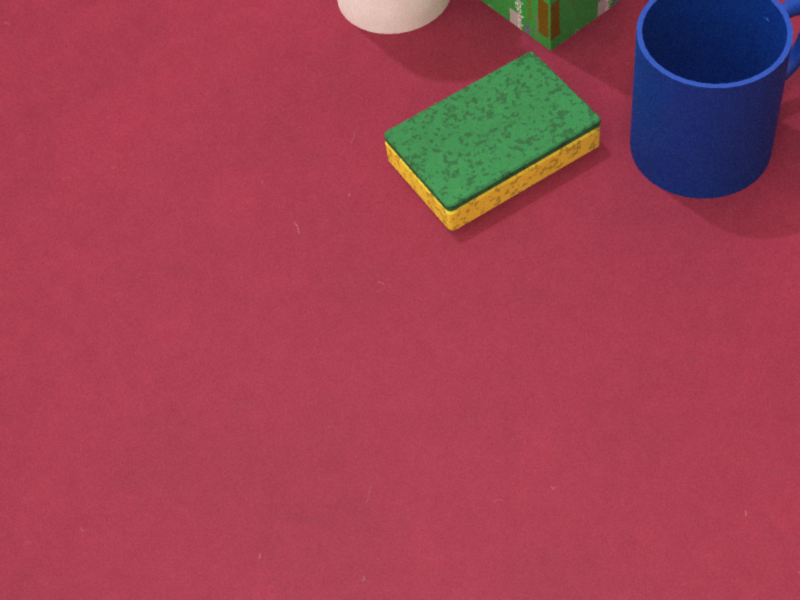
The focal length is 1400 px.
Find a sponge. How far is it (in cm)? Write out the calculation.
Location: (492, 140)
Edges: (411, 185), (573, 91)
Size in the image = √((573 - 411)² + (185 - 91)²) = 187 px
Physical size ≈ 11.1 cm
Distance = focal length · physical size / size in the image = 1400 · 11.1 / 187 = 83.1 cm
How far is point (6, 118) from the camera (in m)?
0.892
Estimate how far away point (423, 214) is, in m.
0.816
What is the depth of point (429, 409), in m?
0.743
